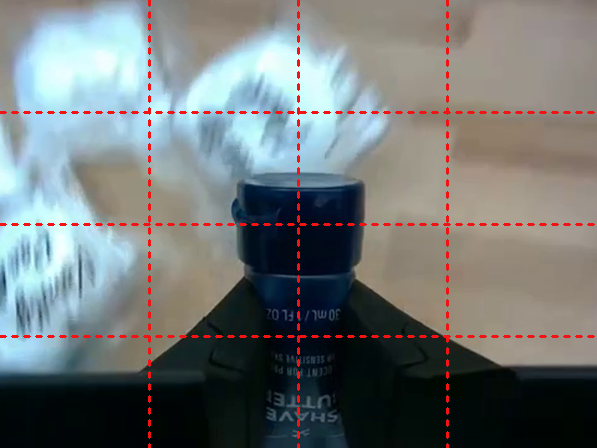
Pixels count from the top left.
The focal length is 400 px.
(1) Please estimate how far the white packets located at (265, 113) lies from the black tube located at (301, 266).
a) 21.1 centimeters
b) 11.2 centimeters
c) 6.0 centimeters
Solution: b
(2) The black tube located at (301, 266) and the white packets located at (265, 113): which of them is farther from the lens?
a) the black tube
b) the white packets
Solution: b
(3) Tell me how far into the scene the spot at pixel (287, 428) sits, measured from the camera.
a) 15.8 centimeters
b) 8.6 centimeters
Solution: b
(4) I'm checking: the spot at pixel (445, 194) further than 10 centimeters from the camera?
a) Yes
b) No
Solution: a
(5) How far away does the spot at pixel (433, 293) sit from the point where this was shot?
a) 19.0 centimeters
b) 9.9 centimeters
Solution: a
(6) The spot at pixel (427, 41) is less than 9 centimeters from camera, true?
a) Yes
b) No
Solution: b
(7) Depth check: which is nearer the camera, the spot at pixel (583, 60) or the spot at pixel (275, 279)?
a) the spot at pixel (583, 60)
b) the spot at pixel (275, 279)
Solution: b
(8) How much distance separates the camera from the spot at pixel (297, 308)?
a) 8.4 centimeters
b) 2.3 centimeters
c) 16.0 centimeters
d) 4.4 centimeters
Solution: a
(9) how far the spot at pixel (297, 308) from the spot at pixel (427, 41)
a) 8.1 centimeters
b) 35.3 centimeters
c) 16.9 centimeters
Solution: c
